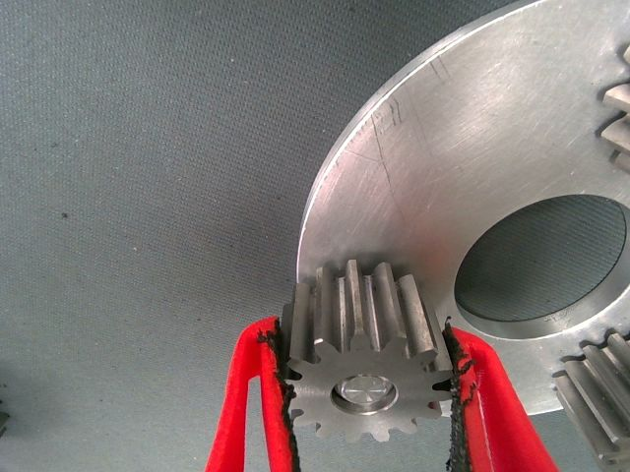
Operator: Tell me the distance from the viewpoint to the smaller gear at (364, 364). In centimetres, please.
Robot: 8.5 cm.
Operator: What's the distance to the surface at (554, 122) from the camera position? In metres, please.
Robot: 0.083 m.
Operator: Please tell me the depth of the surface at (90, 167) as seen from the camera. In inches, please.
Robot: 3.7 in.
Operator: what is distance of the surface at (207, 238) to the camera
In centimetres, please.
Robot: 10.8 cm.
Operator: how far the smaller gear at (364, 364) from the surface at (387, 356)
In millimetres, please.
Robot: 6 mm.
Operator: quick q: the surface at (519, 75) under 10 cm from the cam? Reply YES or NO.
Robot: YES.
